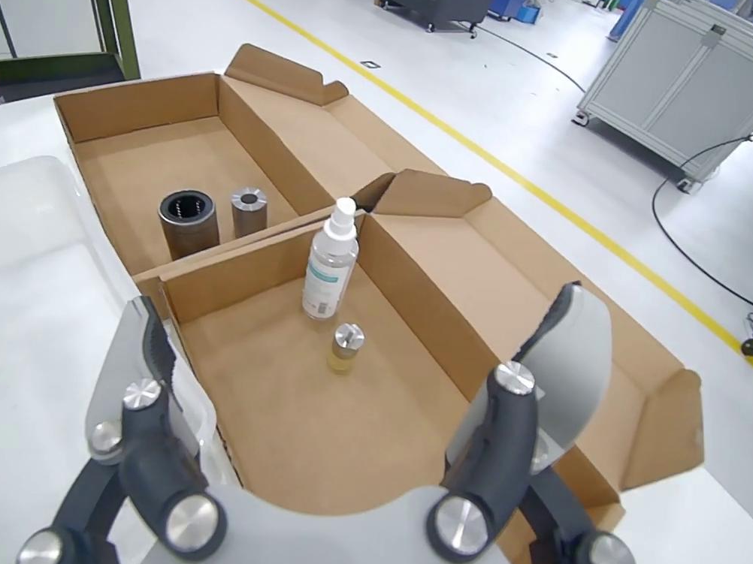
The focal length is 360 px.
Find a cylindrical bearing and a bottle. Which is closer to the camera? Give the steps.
Cylindrical bearing: pixel (190, 218), depth ≈ 33.3 cm
Bottle: pixel (334, 254), depth ≈ 29.7 cm
Comparison: 29.7 < 33.3
Closer to the camera: bottle
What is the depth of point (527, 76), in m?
3.00
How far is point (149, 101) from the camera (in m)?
0.49
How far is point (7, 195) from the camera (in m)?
0.30
